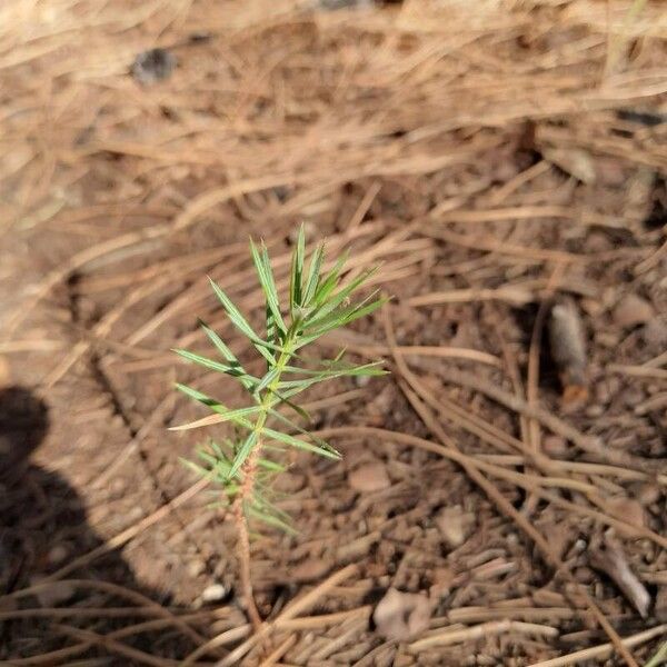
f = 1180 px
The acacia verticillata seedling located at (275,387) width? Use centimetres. About 3.4 cm
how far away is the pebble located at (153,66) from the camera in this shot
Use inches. About 12.9 in
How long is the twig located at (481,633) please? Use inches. About 1.1 in
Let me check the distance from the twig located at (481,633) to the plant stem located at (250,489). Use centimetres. About 5.1 cm
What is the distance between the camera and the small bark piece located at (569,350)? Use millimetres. About 251 mm
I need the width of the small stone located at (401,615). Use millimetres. About 10 mm
